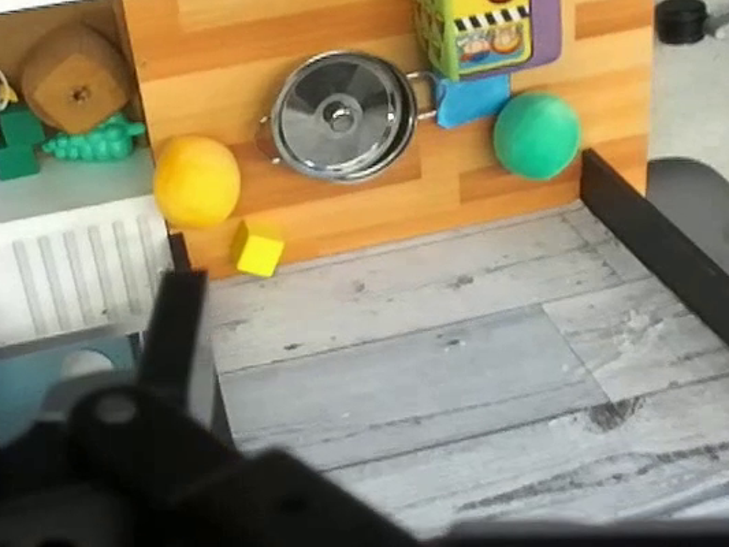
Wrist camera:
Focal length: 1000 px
camera depth of the spot at pixel (607, 332):
70.0cm
the spot at pixel (287, 4) camera distance:
68.4cm
sensor-to-spot at pixel (546, 387) distance:
66.0cm
the spot at pixel (580, 494) distance from lens:
58.8cm
straight-line distance the spot at pixel (546, 387) to the spot at pixel (360, 166):
20.3cm
depth reading for the spot at pixel (520, 358):
68.6cm
